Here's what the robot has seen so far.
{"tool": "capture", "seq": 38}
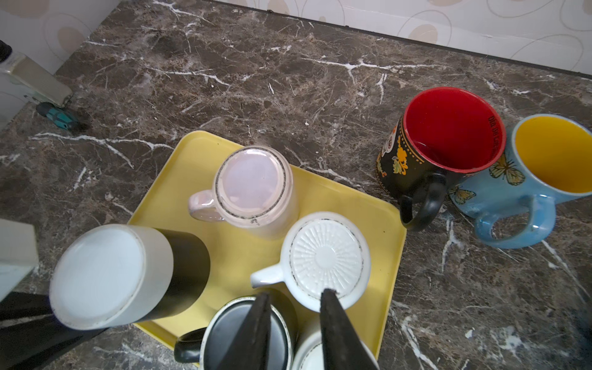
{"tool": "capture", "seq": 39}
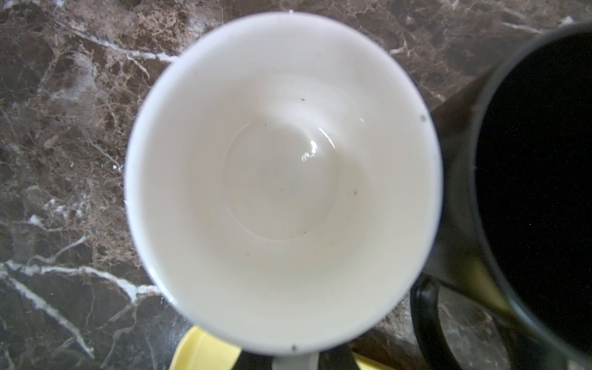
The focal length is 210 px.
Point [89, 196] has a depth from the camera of fifteen centimetres.
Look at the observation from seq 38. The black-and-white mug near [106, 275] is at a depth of fifteen centimetres.
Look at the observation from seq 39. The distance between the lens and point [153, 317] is fourteen centimetres.
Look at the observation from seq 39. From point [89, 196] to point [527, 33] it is thirty-four centimetres.
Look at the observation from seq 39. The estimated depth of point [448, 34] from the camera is sixteen centimetres.
